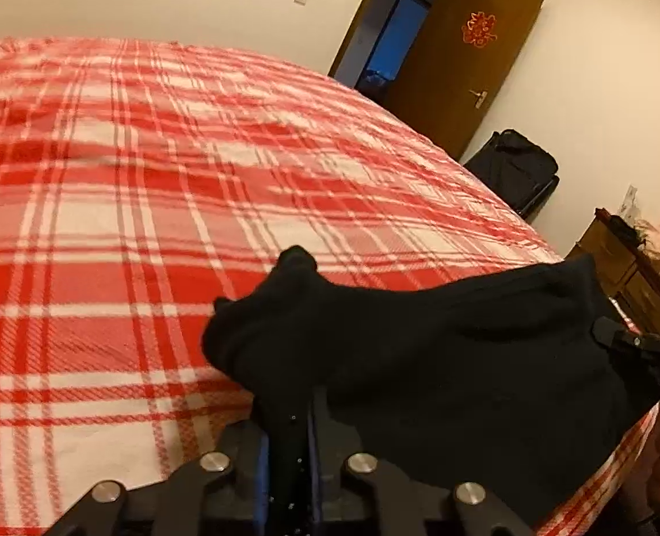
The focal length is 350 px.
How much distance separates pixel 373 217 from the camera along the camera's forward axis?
0.376 m

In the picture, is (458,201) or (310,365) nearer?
(310,365)

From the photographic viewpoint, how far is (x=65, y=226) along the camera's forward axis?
0.577ft

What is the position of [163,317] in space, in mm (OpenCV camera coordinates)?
(-85, 24, 165)

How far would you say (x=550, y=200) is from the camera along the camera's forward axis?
6.545 ft

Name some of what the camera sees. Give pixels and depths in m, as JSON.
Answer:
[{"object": "brown door", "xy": [466, 57], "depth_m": 2.247}]

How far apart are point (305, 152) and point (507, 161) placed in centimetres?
218.4

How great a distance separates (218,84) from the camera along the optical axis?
0.619 m

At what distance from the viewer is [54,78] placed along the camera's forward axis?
373mm

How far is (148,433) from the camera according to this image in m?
0.117

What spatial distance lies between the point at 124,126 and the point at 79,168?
0.114 meters

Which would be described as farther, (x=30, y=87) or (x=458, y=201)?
(x=458, y=201)

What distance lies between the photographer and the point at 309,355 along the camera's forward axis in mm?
121

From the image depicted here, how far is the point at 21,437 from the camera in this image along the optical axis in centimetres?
8.4

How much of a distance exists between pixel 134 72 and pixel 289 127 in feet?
1.106

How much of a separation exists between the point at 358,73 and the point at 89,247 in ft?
14.945

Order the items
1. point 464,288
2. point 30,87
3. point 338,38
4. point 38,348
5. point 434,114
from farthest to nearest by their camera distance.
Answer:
1. point 434,114
2. point 338,38
3. point 30,87
4. point 464,288
5. point 38,348

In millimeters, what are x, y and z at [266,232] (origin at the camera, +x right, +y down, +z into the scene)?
(-49, -28, 272)
